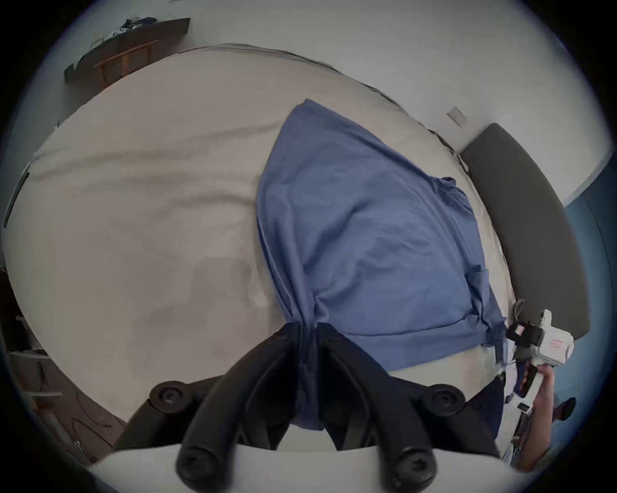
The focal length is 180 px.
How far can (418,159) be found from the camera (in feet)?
1.773

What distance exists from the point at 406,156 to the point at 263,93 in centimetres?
45.3

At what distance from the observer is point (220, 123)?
209mm

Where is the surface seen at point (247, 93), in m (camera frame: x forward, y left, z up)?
(0.265, 0.122, 0.306)

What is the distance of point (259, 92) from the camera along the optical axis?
283 millimetres

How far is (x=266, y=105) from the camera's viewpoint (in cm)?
27.2

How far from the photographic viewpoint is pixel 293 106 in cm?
31.1

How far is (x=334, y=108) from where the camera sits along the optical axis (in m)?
0.397

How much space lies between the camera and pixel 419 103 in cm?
84.4

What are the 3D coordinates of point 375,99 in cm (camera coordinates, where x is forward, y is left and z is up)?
(72.0, -35.4, 78.4)

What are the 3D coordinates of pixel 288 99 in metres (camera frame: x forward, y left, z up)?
(0.315, 0.044, 0.327)

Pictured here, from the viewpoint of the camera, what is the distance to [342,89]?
53.9cm

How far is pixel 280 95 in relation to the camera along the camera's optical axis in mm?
311
